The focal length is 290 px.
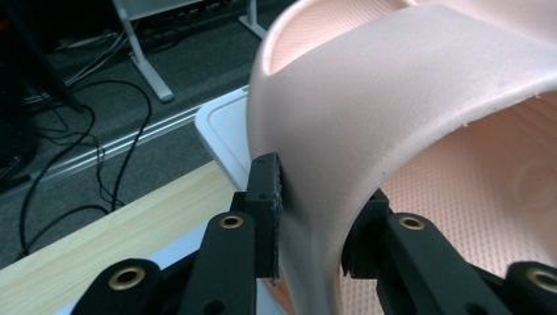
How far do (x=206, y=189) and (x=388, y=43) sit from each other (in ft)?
1.100

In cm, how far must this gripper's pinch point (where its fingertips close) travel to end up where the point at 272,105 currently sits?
4.5

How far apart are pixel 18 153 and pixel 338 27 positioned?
1505 millimetres

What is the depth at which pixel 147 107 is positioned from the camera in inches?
56.38

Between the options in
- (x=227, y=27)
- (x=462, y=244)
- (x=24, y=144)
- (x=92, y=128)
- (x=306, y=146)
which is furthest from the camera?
(x=227, y=27)

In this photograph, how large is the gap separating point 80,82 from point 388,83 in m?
1.857

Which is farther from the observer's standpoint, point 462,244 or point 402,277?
point 462,244

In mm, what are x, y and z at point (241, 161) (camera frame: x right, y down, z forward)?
(-24, 3, 187)

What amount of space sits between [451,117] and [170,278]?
77 millimetres

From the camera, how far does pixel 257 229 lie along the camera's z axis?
0.252 ft

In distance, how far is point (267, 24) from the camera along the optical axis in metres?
1.949

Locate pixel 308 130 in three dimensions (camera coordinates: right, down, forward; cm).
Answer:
(1.0, -1.0, 10.0)

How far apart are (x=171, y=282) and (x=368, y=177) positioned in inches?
2.12

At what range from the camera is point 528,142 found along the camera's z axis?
0.165 metres

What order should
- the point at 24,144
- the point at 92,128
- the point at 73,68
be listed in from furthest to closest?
the point at 73,68 > the point at 92,128 > the point at 24,144

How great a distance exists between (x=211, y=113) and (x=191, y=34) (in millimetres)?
1851

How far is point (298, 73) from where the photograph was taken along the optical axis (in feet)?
0.445

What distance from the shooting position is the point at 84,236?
0.353 meters

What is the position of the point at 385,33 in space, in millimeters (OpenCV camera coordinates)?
(43, -51, 115)

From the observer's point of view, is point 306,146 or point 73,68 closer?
point 306,146

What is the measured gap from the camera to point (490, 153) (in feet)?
0.579

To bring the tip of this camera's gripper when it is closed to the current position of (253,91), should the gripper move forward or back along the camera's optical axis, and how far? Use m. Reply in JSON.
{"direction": "forward", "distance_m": 0.055}

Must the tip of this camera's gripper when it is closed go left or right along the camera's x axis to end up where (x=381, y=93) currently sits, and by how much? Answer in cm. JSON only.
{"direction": "right", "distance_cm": 2.2}

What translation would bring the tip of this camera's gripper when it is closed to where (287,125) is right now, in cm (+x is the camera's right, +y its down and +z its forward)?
(-0.6, -2.1, 0.4)

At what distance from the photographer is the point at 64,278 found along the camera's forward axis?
12.71 inches

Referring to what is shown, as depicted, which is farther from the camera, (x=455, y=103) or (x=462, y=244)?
(x=462, y=244)

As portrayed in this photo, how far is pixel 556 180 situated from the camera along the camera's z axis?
0.159m
